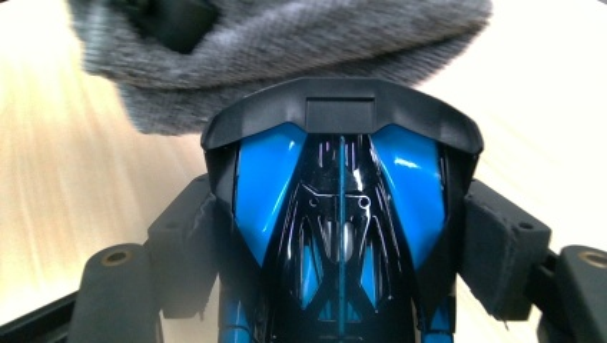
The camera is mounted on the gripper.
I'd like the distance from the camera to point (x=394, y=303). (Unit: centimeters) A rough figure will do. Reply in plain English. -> The camera sees point (x=394, y=303) at a depth of 7 cm.
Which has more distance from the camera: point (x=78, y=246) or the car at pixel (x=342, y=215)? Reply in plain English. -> Comparing point (x=78, y=246) and the car at pixel (x=342, y=215), the more distant object is point (x=78, y=246).
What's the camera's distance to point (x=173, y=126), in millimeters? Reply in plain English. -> In camera coordinates, point (x=173, y=126) has a depth of 120 mm.
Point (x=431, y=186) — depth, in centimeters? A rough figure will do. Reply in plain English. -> In camera coordinates, point (x=431, y=186) has a depth of 7 cm.
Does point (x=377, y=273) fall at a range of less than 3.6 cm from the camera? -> No
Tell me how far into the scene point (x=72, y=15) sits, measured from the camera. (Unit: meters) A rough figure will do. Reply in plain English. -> Point (x=72, y=15) appears at a camera distance of 0.10 m.
